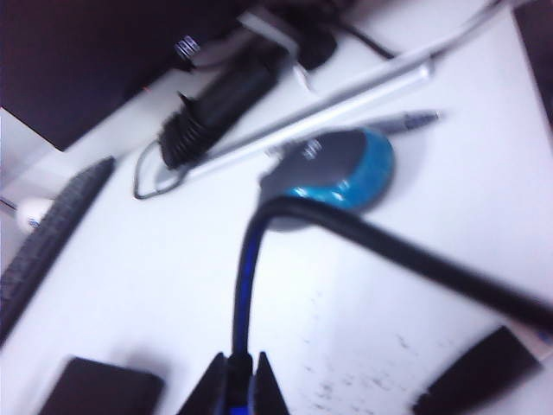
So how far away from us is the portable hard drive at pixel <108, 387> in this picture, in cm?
23.3 centimeters.
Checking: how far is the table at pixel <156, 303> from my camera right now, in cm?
29.8 centimeters or so.
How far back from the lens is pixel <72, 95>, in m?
It's 0.420 meters away.
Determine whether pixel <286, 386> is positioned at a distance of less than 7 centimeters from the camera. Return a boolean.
false
